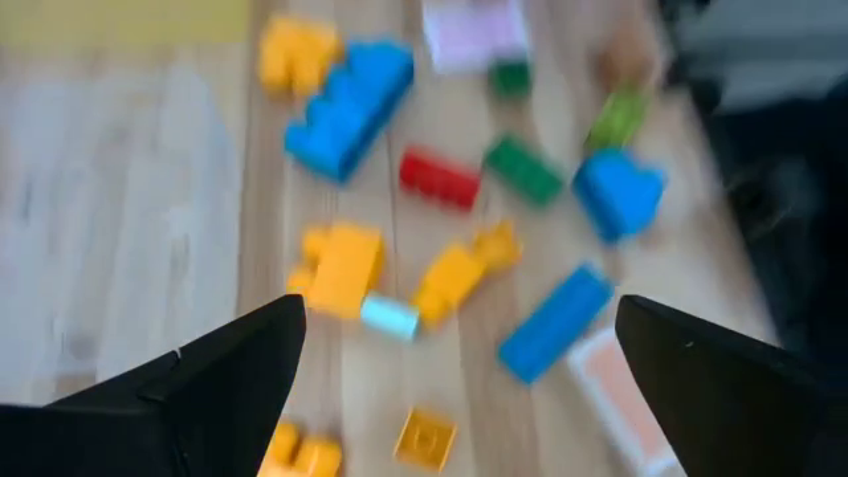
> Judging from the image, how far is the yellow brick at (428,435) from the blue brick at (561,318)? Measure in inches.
4.9
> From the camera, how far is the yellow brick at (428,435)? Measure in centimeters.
27.5
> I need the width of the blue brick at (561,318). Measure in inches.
1.3
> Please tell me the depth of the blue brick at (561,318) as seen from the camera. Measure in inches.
12.2
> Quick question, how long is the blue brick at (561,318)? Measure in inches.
3.9
